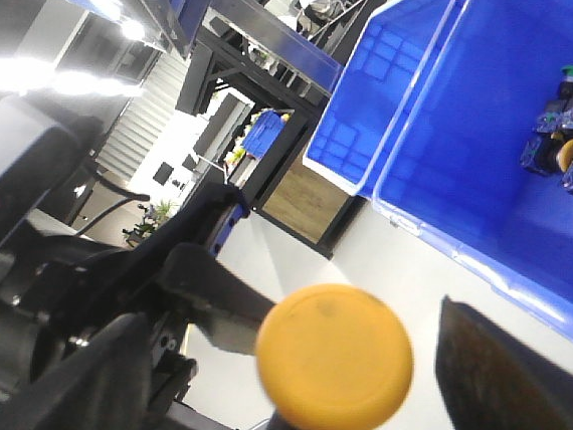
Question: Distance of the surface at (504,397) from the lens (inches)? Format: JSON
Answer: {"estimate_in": 3}

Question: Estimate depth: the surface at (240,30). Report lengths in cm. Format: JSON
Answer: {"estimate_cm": 104}

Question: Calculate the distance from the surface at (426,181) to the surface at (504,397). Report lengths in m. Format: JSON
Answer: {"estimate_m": 0.50}

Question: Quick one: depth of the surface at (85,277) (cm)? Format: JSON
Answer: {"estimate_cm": 17}

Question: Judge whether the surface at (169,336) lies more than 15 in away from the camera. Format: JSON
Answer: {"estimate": false}

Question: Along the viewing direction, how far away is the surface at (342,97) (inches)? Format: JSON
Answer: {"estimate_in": 39}

